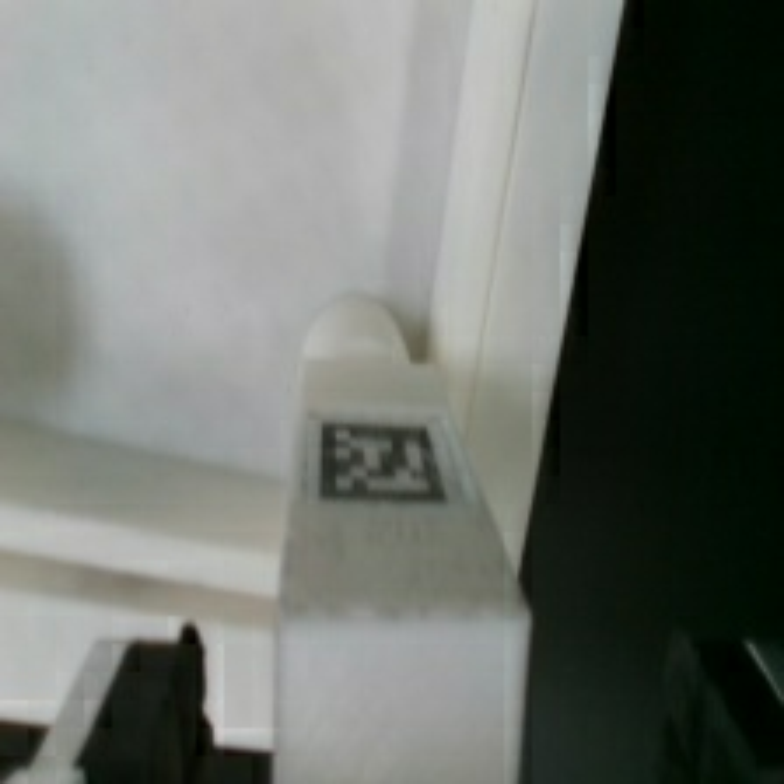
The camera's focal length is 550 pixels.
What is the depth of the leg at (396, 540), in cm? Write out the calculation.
True size ≈ 3.0 cm
Edges: (285, 540), (502, 540)
Size in pixels = 502 − 285 = 217 px
Distance = focal length × true size / size in pixels = 550 × 3.0 / 217 = 7.6 cm
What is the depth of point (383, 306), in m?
0.156
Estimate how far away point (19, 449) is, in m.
0.137
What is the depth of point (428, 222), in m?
0.155
